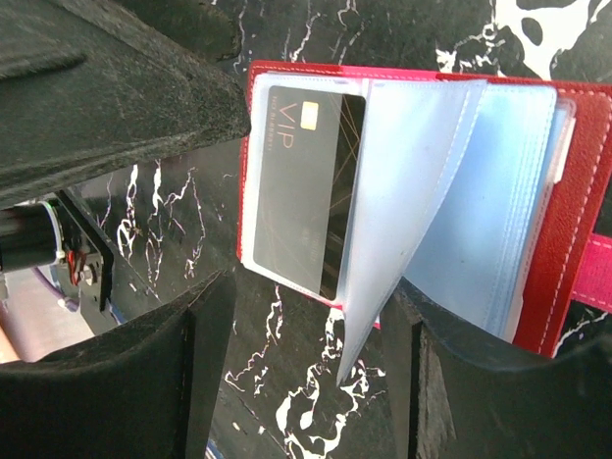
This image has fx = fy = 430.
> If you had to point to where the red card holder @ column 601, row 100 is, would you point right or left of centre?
Right
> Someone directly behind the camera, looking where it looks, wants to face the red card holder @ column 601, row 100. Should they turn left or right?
Right
